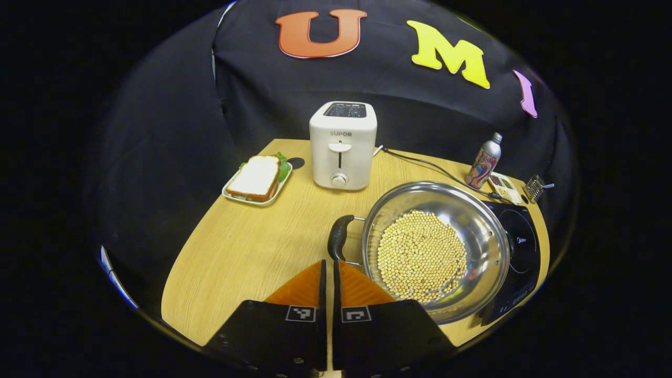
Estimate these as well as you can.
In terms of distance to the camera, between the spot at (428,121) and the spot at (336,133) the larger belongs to the spot at (428,121).
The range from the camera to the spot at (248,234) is 24.5 cm.
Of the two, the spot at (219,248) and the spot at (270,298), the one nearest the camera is the spot at (270,298).
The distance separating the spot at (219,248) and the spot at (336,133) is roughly 28.6 cm.
